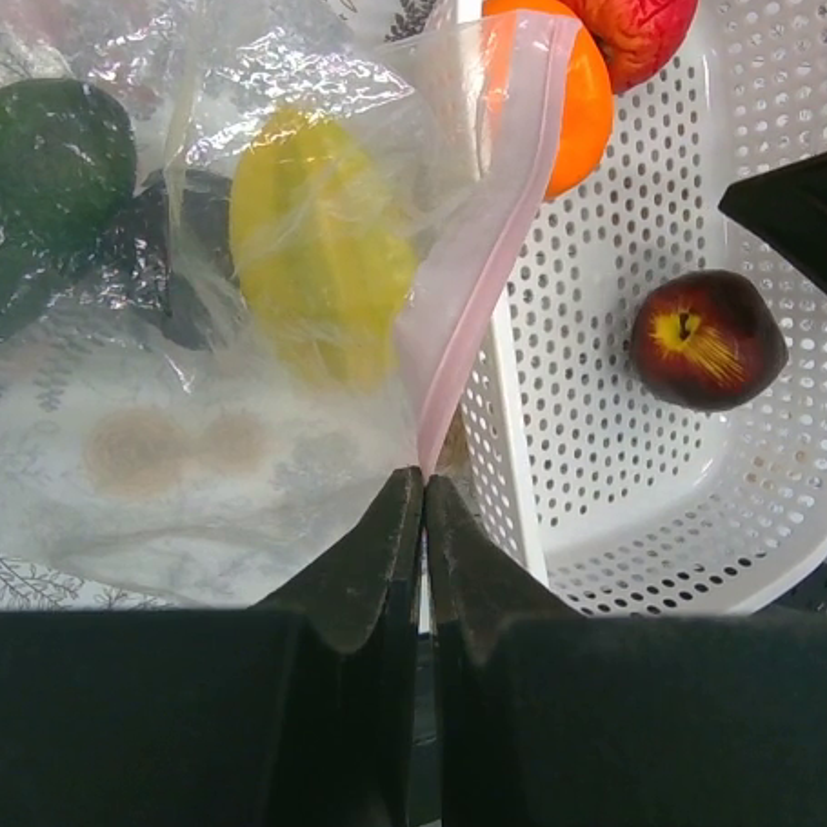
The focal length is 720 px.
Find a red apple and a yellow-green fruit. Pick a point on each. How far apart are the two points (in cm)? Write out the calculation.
Red apple: pixel (707, 349), depth ≈ 35.8 cm
Yellow-green fruit: pixel (324, 259), depth ≈ 24.0 cm
Difference across the image ≈ 17.7 cm
Depth difference = 35.8 - 24.0 = 11.8 cm
Total distance = sqrt(difference across the image^2 + depth difference^2) = sqrt(17.7^2 + 11.8^2) = 21.3 cm
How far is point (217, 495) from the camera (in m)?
0.32
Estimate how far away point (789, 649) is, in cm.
3.3
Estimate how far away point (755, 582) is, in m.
0.39
